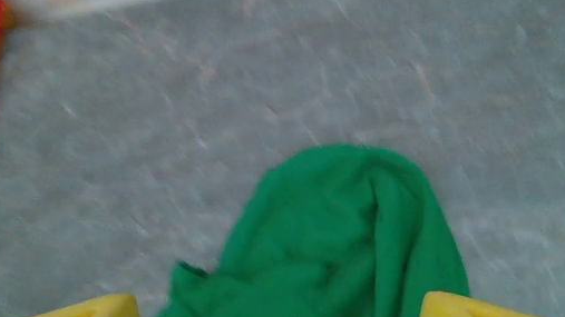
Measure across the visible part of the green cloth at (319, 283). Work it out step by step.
True span ≈ 17.7 cm
Edge pixels: (172, 283), (466, 283)
Span in the image = 466 − 172 = 294 px
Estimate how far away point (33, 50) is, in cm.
43.1
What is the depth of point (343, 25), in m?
0.329
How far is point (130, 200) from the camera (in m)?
0.341
